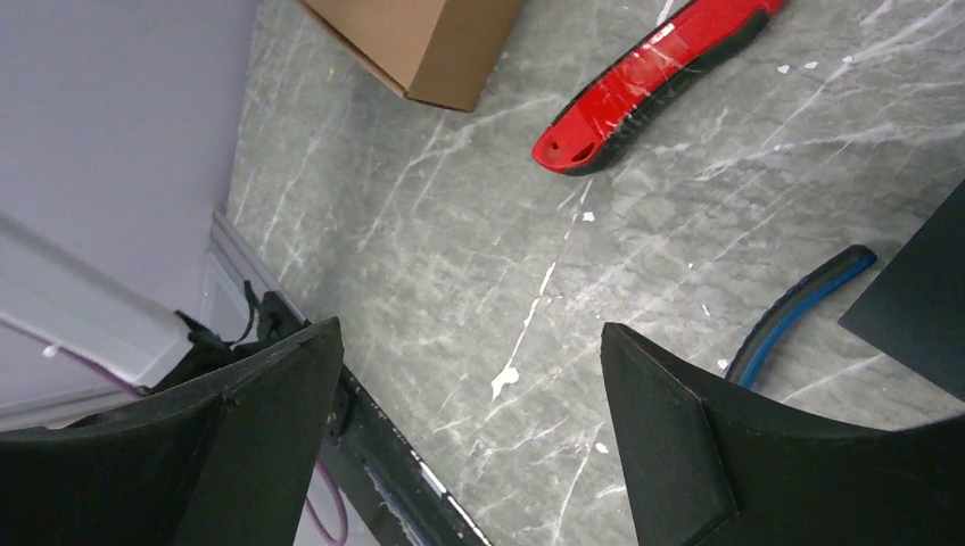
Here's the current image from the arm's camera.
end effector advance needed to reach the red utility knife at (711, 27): 15 centimeters
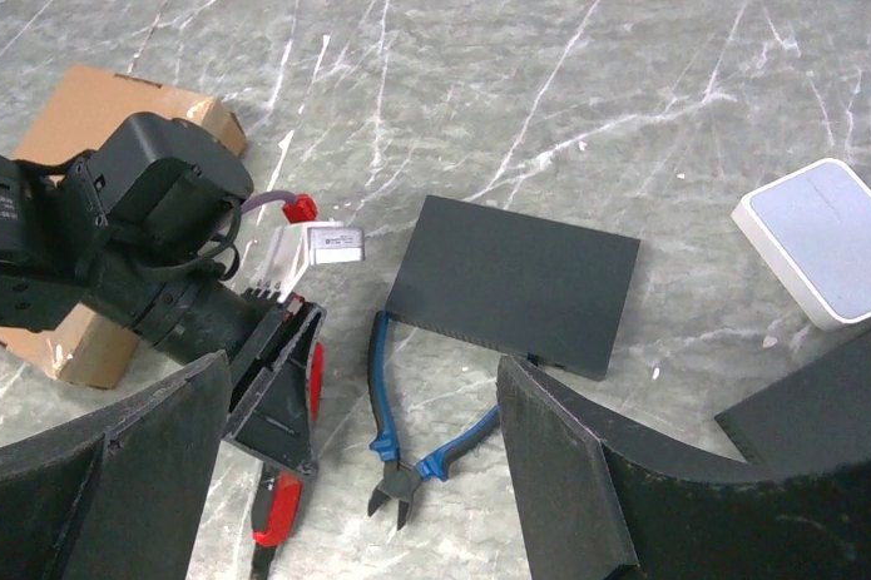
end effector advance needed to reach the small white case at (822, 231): 18 centimeters
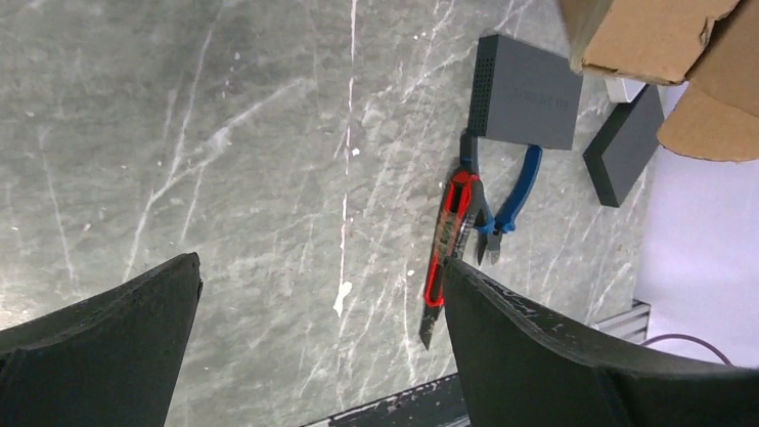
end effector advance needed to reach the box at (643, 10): 15 centimeters
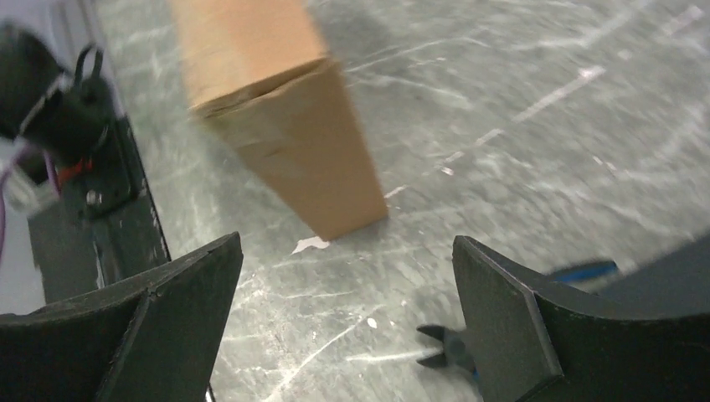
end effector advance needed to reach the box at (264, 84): 5 centimeters
